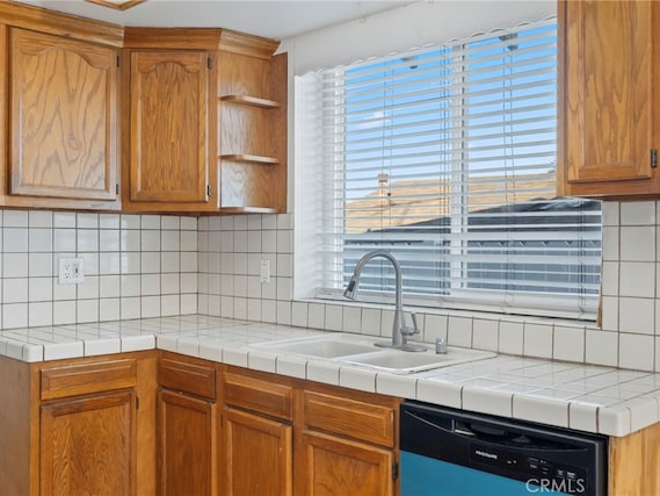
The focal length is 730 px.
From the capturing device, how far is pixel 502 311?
2.56m

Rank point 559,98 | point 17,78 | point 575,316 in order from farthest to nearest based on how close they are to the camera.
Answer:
point 17,78
point 575,316
point 559,98

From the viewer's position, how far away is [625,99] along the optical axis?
186 centimetres

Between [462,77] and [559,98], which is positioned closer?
[559,98]

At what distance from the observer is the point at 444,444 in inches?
74.6

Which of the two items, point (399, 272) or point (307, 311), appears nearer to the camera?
point (399, 272)

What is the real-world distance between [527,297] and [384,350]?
0.53 m

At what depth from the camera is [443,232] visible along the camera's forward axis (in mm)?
2833

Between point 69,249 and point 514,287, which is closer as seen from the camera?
point 514,287

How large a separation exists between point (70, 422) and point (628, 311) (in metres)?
1.98

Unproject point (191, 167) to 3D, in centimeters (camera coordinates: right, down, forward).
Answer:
(-58, -34, 310)

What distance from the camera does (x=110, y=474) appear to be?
2833mm

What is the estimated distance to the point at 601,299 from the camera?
223cm

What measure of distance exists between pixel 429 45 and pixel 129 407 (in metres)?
1.79

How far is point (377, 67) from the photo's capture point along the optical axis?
10.0 feet

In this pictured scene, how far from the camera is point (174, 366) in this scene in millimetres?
2842

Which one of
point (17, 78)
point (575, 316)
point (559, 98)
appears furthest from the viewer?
point (17, 78)

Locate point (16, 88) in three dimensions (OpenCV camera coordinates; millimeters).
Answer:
(-1192, -605, 2807)

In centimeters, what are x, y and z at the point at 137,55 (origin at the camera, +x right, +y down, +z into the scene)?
(-81, -81, 311)

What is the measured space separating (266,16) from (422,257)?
1.14 metres

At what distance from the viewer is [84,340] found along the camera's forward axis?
2.75m

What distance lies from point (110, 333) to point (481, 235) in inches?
59.3

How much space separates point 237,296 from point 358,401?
4.79ft
